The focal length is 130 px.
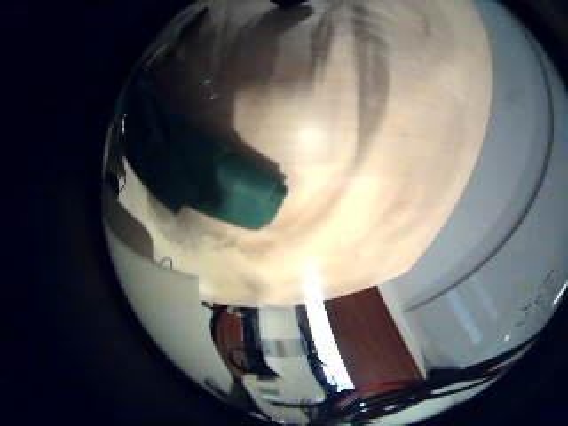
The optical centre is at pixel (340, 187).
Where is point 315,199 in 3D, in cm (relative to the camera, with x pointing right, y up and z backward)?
(-1.7, -0.8, -8.3)

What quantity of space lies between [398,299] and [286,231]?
1.476 meters

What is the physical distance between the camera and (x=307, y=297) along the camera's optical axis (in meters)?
0.186

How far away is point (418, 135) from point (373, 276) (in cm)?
23.0

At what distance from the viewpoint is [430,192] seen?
0.396 ft

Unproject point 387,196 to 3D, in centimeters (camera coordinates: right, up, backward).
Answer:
(3.7, -0.7, -10.2)

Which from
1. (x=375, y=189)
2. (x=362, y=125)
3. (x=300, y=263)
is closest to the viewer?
(x=362, y=125)

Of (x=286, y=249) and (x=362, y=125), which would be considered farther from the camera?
(x=286, y=249)

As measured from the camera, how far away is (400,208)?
0.117m

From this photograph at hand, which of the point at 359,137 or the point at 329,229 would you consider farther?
the point at 329,229

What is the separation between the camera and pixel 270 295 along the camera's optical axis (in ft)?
0.497

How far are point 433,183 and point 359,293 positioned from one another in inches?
60.99

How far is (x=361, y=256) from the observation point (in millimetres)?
144

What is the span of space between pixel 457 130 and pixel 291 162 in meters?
0.137

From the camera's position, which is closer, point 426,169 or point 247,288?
point 426,169

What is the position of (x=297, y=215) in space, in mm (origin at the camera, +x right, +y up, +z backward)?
(-30, -19, -86)

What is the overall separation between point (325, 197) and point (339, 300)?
1.653 meters

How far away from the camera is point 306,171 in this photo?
7.2 centimetres

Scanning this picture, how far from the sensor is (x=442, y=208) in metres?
0.153

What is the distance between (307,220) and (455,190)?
7.19 inches

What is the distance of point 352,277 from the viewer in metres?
0.179

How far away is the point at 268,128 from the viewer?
5.5cm

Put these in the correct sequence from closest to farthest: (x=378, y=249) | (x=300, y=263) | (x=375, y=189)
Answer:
(x=375, y=189)
(x=300, y=263)
(x=378, y=249)
